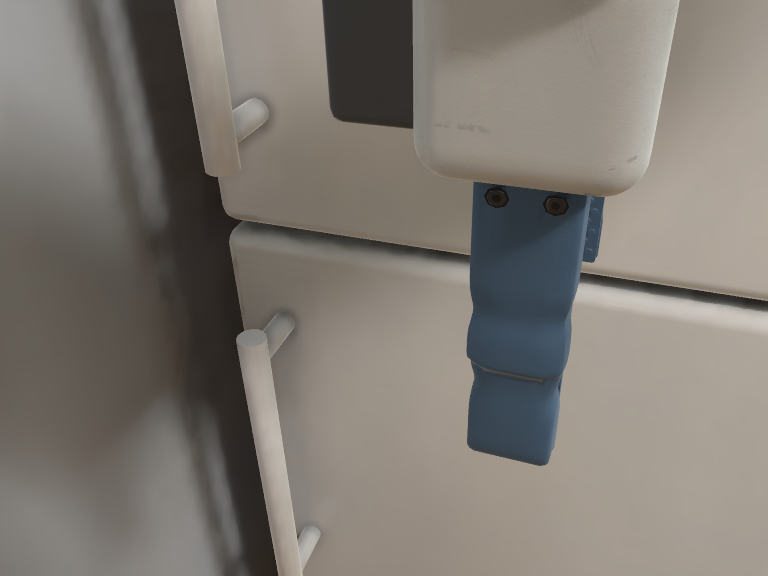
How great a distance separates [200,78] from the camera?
0.407m

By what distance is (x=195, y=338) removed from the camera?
0.724 m

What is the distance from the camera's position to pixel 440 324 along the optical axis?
520mm

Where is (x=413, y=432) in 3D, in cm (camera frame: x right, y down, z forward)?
(2.4, 11.7, 59.0)

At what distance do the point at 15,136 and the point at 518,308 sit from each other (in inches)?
16.78

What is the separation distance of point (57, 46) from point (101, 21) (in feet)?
0.161

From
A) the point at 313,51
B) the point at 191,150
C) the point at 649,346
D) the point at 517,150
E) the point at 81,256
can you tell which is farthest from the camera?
the point at 191,150

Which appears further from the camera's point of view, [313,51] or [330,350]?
[330,350]

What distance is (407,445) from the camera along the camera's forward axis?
600mm

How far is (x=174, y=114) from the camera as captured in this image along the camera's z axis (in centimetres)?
63.2

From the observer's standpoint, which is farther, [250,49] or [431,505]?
[431,505]

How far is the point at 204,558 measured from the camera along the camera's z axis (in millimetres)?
819

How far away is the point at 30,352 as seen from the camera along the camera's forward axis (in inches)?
20.44

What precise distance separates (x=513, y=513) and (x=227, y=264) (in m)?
0.378

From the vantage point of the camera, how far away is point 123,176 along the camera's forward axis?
0.582m

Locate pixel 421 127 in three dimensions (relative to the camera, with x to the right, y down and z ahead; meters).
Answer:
(0.007, -0.030, 0.135)

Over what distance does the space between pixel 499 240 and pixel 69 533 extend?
22.04 inches

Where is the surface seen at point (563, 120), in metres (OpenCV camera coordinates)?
(0.030, -0.028, 0.123)

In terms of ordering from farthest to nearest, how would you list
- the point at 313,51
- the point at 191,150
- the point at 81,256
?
the point at 191,150 > the point at 81,256 > the point at 313,51

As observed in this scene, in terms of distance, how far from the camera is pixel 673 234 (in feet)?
1.394

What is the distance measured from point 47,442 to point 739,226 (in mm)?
499

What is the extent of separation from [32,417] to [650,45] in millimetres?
530

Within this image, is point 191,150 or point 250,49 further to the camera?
point 191,150
